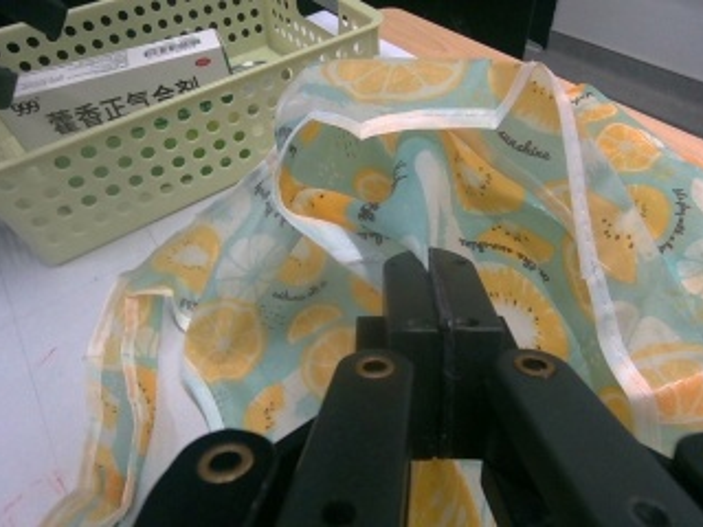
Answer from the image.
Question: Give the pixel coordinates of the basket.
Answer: (137, 165)

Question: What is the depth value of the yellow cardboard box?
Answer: No yellow cardboard box in view.

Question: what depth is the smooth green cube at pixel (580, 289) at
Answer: No smooth green cube visible.

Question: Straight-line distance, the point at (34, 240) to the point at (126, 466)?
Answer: ~16.4 cm.

